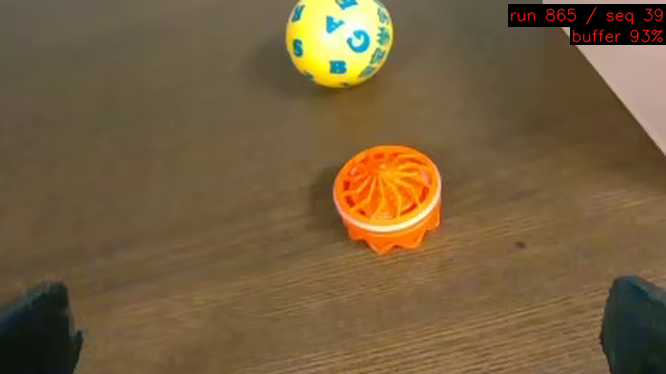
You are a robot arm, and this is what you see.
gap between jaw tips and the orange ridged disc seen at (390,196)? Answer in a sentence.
The distance separating the orange ridged disc seen at (390,196) from the fingertips is 16.7 centimeters.
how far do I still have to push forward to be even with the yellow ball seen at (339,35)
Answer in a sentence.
The forward distance from the fingertips along the tool axis to the yellow ball seen at (339,35) is 23.4 centimeters.
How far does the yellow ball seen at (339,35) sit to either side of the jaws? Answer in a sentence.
The left-right offset of the yellow ball seen at (339,35) with respect to the end effector is 0.4 centimeters left.
